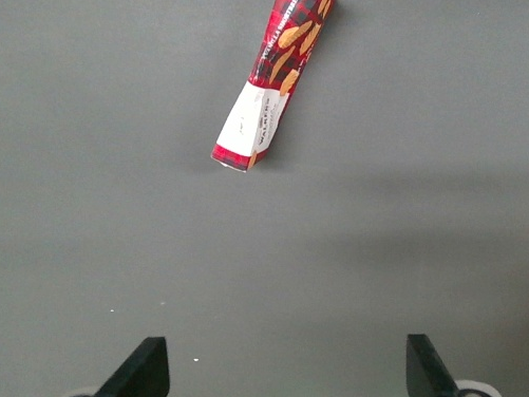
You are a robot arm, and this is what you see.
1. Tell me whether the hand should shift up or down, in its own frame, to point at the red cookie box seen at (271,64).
Up
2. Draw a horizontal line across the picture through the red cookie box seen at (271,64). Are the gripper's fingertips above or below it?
Below
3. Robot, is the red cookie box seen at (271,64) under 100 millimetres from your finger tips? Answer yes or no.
No
